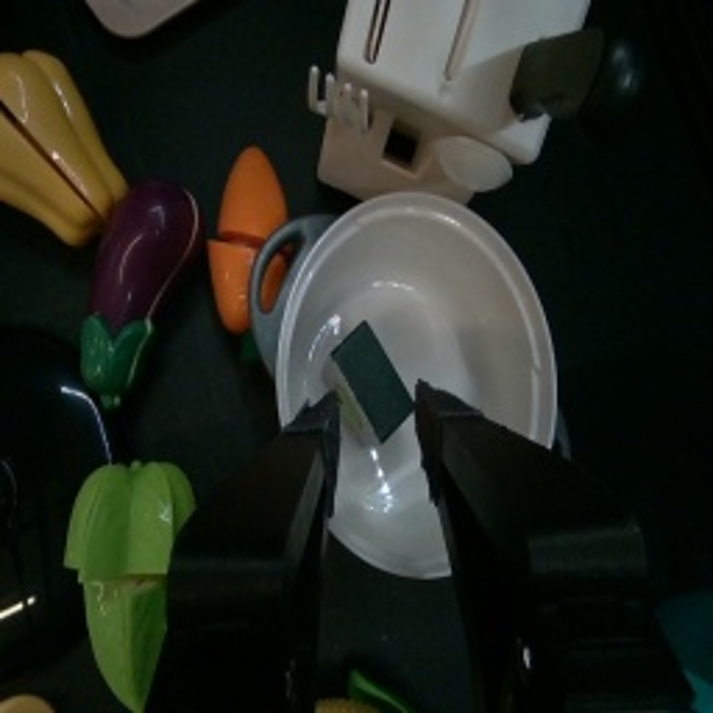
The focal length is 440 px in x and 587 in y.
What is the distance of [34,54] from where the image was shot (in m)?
0.188

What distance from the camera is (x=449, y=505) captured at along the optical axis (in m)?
0.121

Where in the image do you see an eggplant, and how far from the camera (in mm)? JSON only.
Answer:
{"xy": [140, 252], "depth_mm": 181}

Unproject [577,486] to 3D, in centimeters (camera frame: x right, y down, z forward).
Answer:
(4.1, 1.8, 8.1)

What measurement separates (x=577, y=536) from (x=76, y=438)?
18.3 cm

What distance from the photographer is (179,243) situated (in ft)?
0.618

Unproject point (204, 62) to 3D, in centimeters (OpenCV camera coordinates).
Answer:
(-8.2, -11.6, 23.1)

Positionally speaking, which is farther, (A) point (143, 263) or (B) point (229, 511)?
(A) point (143, 263)

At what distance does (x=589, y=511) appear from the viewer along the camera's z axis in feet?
0.245

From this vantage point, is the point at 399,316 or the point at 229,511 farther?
the point at 399,316

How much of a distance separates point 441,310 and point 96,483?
150 millimetres

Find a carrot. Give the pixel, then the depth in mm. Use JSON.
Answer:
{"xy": [249, 201], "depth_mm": 189}

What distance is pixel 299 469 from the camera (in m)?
0.095

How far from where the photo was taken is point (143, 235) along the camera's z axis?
181 millimetres

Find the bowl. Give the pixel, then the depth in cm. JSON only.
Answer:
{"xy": [474, 321], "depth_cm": 19.6}

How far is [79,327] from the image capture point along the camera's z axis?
19.6cm

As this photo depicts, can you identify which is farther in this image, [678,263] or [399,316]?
[678,263]

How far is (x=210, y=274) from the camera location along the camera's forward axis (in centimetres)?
21.2

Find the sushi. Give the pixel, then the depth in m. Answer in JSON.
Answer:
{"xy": [366, 374], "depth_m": 0.172}

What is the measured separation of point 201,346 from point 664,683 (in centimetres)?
19.0

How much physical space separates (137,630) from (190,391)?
0.077m

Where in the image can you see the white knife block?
(447,84)
